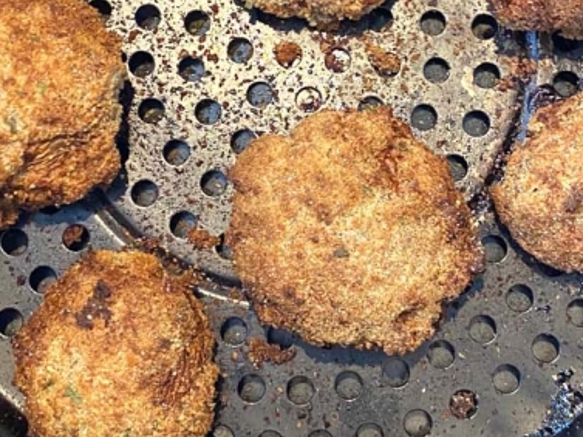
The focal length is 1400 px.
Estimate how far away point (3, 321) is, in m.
0.28
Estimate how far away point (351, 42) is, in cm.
28.6
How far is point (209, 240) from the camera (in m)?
0.28
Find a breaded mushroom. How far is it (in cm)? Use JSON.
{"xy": [350, 232], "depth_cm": 25.7}
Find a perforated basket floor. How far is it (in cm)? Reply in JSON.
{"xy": [280, 82], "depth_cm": 28.6}
